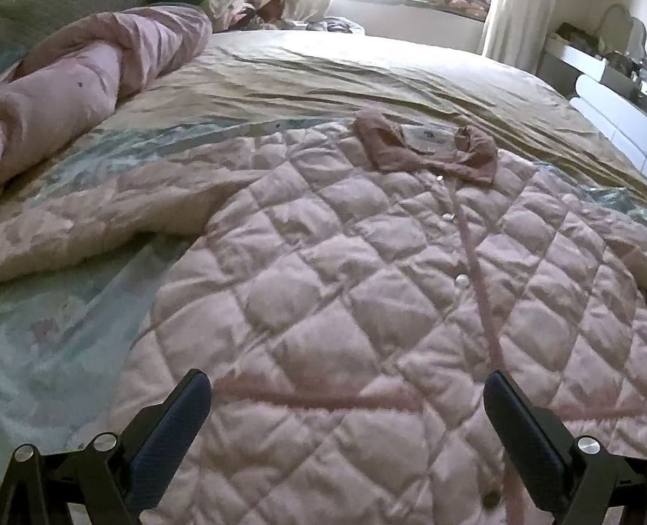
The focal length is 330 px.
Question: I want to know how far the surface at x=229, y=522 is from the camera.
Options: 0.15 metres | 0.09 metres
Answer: 0.15 metres

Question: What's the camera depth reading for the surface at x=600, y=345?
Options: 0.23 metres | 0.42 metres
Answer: 0.23 metres

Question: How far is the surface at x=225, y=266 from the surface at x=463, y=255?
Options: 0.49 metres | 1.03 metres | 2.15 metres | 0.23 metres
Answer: 0.23 metres

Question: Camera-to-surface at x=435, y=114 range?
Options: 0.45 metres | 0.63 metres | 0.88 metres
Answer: 0.63 metres

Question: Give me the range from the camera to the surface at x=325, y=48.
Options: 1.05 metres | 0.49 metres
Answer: 1.05 metres

